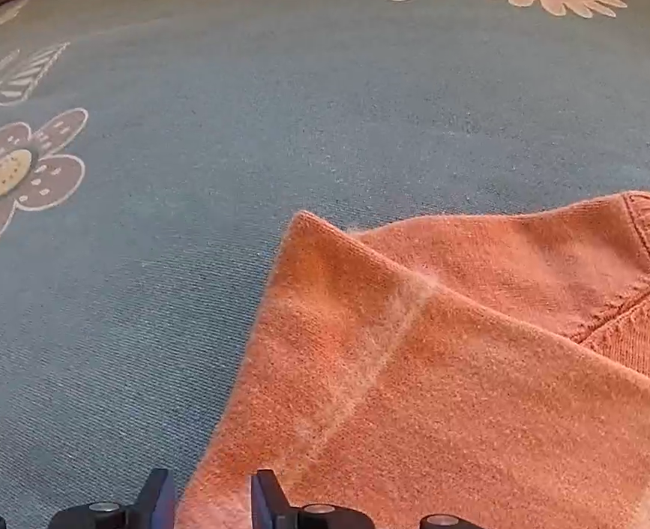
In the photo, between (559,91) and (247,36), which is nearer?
(559,91)

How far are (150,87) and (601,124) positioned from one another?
1.012ft

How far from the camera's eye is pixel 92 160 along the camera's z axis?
1.129 ft

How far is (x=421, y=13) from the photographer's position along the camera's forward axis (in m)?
0.390

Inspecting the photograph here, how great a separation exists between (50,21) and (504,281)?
0.660m

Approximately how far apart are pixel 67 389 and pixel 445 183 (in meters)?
0.199

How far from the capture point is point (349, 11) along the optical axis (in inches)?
16.30

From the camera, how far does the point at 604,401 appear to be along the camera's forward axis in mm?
169

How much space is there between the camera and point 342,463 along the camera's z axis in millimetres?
170

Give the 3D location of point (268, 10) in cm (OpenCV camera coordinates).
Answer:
(-3.9, -22.1, 44.9)

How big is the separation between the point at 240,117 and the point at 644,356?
257 mm

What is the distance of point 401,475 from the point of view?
0.167 m

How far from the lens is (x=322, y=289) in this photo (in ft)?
0.691

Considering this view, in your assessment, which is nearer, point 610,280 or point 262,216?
point 610,280

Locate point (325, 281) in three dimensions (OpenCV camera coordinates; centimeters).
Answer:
(0.0, 0.6, 21.2)

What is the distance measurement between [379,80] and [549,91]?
0.339ft

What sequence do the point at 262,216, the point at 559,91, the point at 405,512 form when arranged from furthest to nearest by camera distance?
the point at 559,91 → the point at 262,216 → the point at 405,512

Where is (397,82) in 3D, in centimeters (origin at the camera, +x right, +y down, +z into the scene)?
(4.7, -11.1, 32.8)

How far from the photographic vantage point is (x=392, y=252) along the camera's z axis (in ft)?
0.758

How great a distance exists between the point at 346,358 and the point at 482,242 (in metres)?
0.083

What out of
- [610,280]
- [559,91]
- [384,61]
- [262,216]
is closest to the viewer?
[610,280]

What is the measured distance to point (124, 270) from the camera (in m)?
0.266

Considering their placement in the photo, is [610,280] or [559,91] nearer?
[610,280]
